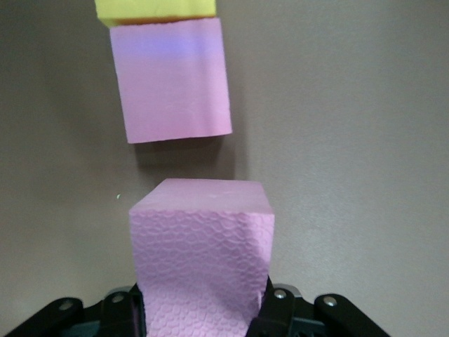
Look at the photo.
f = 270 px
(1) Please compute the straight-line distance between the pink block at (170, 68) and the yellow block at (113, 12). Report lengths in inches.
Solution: About 1.6 in apart.
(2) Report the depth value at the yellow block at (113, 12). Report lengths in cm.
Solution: Approximately 14.1 cm.
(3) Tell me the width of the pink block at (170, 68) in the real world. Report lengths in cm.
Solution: I'd put it at 5.9 cm.
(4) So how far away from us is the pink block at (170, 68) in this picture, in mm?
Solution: Estimated at 147 mm.
